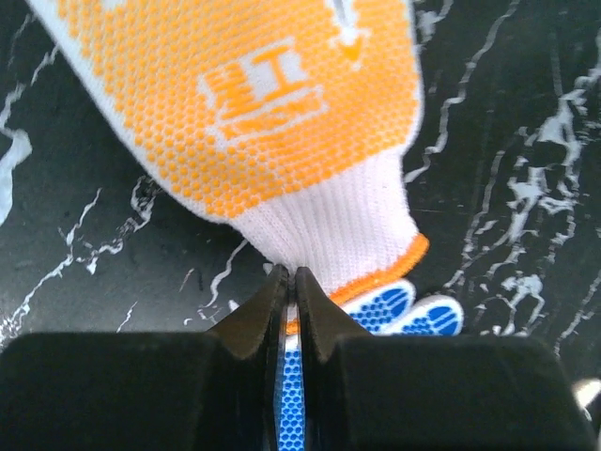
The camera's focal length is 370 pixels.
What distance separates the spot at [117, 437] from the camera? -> approximately 2.9 centimetres
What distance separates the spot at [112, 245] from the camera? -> approximately 14.9 centimetres
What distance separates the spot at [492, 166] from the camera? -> approximately 18.1 centimetres
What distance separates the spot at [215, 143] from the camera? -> approximately 14.5 centimetres
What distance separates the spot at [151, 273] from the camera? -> approximately 15.4 centimetres
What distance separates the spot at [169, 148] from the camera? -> approximately 14.3 centimetres
